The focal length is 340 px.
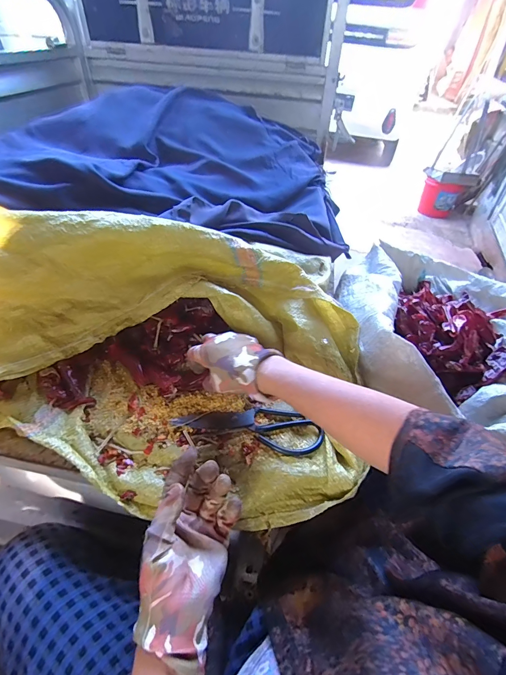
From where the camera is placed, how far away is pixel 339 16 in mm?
1004

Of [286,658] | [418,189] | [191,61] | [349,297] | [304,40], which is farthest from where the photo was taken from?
[418,189]

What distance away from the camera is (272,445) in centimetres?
43.1

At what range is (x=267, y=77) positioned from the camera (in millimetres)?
1160

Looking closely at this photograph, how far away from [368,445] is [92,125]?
0.919m

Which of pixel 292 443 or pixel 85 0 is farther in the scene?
pixel 85 0

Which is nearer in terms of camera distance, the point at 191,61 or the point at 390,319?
the point at 390,319

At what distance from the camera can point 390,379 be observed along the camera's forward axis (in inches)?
18.81

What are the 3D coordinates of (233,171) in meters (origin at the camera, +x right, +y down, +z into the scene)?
(-0.045, -0.382, 0.781)

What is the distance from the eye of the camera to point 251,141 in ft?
2.807

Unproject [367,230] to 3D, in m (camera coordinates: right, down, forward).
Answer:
(0.760, -0.712, 2.259)

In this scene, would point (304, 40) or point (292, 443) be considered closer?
point (292, 443)

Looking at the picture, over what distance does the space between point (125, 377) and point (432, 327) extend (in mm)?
520

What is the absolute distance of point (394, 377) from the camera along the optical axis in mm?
474

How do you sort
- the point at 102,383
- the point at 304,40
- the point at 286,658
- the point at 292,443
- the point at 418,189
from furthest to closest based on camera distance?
the point at 418,189, the point at 304,40, the point at 102,383, the point at 292,443, the point at 286,658

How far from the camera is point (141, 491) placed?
39.4 centimetres

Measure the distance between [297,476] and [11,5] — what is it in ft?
6.963

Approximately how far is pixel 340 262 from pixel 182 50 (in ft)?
3.596

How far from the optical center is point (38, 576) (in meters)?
0.364

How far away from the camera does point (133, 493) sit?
0.394m

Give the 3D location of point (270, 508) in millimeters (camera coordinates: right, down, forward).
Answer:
(21, 202, 401)

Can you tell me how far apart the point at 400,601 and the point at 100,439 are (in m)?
0.361

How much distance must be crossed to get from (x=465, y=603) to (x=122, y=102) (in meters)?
1.101
